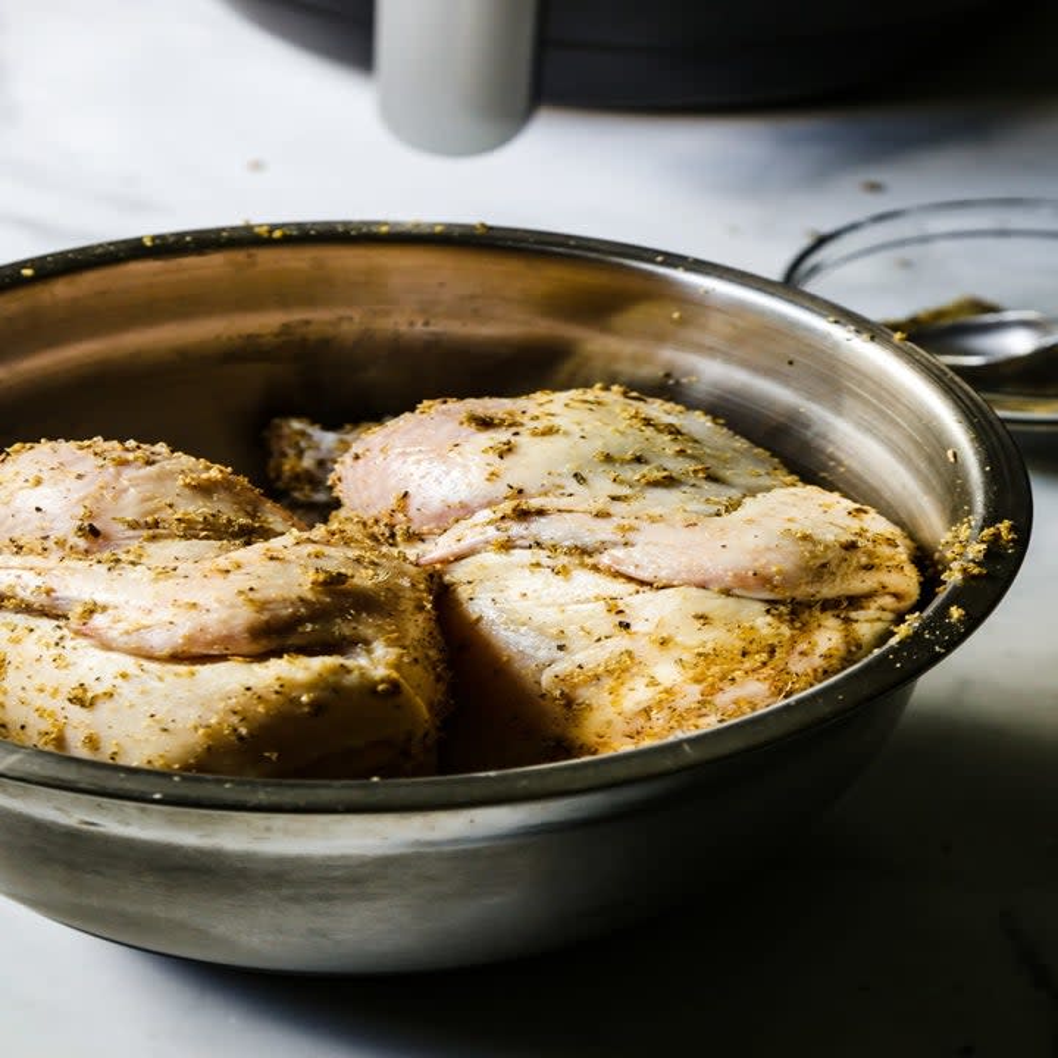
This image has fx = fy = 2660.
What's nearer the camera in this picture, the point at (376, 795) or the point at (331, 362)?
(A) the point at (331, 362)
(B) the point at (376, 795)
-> (B)
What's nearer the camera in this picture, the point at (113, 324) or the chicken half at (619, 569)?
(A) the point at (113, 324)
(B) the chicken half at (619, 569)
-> (B)
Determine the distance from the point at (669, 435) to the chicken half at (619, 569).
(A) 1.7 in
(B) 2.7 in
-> (B)
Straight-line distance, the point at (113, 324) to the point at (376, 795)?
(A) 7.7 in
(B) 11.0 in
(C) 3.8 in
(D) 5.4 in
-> (B)
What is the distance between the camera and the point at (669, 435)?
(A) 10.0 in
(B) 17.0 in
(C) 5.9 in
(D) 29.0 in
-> (D)
